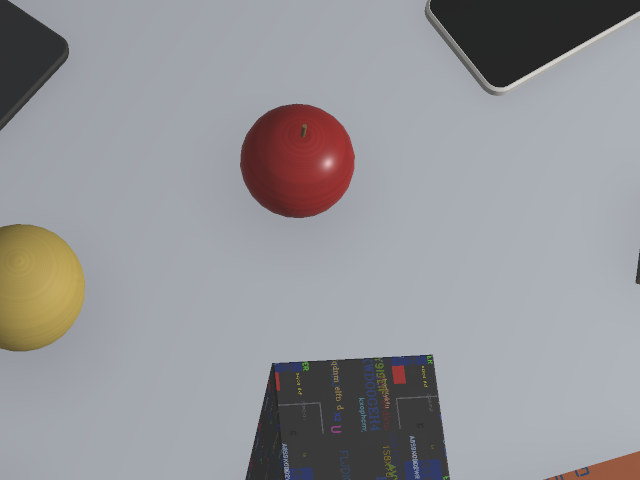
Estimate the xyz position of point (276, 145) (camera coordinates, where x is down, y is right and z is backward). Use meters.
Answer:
(-0.051, -0.023, -0.930)

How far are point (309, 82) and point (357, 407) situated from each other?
13.47 inches

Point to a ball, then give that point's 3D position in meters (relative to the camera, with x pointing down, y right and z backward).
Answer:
[37, 287], at (0.024, -0.143, -0.872)

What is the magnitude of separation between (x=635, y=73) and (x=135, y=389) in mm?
362

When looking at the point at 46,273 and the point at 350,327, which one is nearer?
the point at 46,273

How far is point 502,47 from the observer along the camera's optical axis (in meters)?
1.030

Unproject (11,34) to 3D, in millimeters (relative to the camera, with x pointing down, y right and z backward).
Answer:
(-119, -178, -997)

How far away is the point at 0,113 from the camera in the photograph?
0.974 m

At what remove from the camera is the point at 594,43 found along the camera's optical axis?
1.045 metres

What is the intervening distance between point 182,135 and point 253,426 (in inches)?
7.08

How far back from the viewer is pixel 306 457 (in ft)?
2.304

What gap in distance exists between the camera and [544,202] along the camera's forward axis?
0.997 meters

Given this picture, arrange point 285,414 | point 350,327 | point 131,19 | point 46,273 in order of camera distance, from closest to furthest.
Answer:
point 285,414
point 46,273
point 350,327
point 131,19

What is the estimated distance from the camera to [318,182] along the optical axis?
931 mm

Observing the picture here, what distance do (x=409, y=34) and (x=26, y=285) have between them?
0.300m

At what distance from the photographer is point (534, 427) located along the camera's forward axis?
3.071ft

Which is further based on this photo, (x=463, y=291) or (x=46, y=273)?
(x=463, y=291)

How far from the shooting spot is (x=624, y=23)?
41.31 inches
